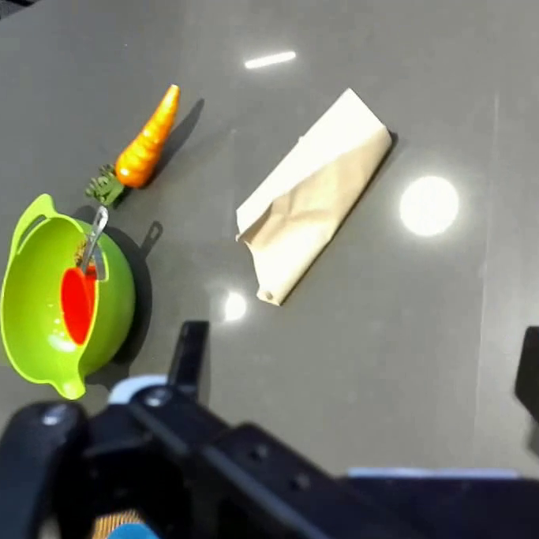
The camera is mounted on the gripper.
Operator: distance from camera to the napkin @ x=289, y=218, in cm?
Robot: I'd say 50.5 cm.
